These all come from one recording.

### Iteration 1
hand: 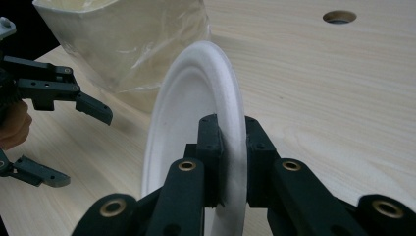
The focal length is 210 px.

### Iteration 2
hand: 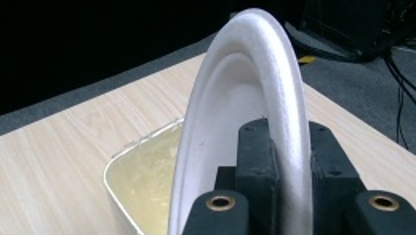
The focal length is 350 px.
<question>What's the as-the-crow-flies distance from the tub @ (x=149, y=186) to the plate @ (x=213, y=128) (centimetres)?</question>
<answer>19.2 centimetres</answer>
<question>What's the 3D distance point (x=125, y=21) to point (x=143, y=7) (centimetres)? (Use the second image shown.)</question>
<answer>8.9 centimetres</answer>
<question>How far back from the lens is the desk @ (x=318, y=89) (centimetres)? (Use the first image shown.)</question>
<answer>26.3 centimetres</answer>
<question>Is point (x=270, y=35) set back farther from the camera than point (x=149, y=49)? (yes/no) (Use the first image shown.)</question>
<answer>yes</answer>
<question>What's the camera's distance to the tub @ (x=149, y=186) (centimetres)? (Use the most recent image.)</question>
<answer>38.3 centimetres</answer>
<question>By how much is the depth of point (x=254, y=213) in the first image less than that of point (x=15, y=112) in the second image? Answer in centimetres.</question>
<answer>130.8 centimetres</answer>
